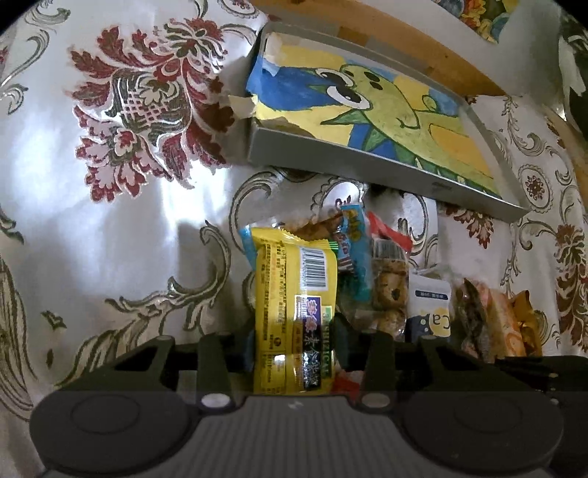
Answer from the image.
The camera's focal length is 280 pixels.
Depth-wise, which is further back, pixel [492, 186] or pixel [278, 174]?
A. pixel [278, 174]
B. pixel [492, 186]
B.
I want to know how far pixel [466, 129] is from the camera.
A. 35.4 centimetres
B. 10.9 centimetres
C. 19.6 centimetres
A.
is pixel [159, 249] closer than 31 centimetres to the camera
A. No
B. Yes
B.
